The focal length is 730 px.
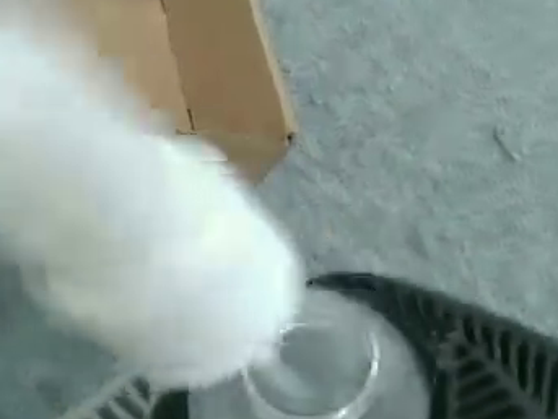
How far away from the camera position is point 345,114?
409 mm

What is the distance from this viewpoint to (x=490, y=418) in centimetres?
10.6

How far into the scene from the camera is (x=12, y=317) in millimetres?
235

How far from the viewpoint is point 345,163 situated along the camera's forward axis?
0.385m

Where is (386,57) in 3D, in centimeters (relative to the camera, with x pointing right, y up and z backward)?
(6.6, 9.3, -46.0)

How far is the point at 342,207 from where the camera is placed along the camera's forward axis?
14.42 inches

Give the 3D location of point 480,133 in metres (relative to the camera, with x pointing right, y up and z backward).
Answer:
(0.127, 0.047, -0.469)

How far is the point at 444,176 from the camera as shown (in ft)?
1.395

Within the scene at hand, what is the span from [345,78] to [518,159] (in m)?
0.132

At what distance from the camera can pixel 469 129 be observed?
466 millimetres

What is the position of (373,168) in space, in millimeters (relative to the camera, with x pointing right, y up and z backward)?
(51, 22, -396)

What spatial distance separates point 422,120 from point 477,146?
4.2 cm

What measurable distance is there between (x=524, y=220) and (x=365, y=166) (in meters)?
0.117

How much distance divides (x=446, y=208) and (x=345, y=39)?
12.0cm

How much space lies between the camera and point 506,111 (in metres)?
0.498

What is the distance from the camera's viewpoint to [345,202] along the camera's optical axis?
36.8cm
